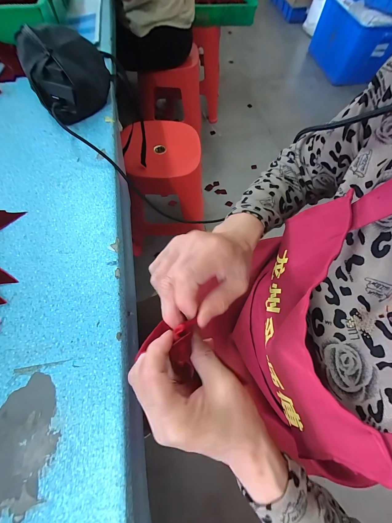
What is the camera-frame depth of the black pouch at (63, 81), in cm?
45.3
